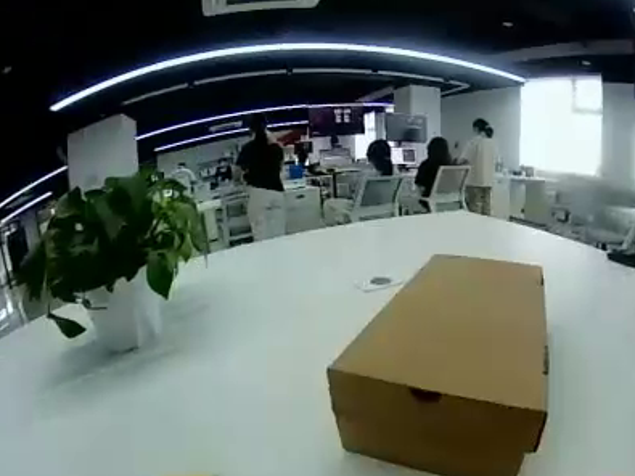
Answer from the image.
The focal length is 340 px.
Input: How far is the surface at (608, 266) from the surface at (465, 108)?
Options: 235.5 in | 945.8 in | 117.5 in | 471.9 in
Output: 235.5 in
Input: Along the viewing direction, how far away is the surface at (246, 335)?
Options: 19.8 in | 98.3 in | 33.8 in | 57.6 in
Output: 19.8 in
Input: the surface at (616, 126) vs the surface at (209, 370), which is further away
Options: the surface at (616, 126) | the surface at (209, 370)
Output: the surface at (616, 126)
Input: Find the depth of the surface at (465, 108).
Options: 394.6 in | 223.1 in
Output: 223.1 in
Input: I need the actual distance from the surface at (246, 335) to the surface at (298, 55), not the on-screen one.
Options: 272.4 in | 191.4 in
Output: 191.4 in
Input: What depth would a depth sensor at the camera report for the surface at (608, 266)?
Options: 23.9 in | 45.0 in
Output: 23.9 in
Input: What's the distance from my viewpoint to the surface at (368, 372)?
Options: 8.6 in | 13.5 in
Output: 8.6 in
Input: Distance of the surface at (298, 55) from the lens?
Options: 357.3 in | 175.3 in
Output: 175.3 in
